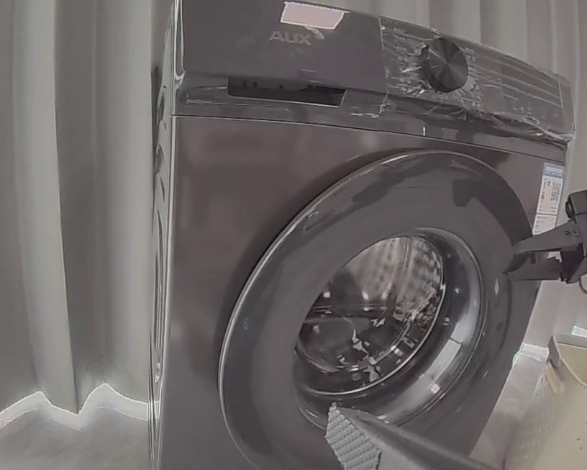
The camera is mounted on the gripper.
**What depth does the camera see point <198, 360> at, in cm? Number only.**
40.5

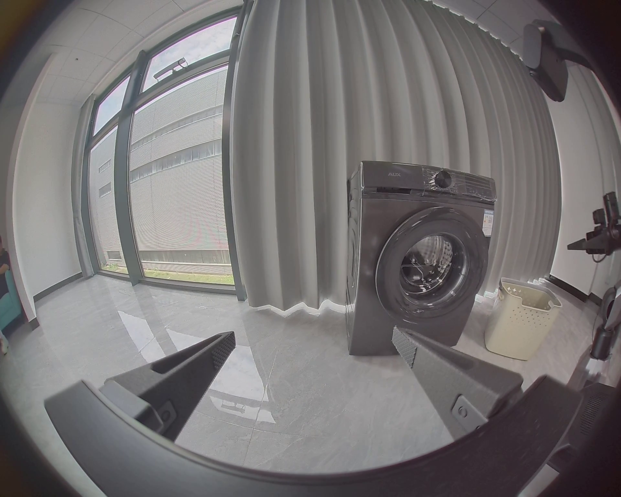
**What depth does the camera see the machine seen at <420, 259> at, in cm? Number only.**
61.2

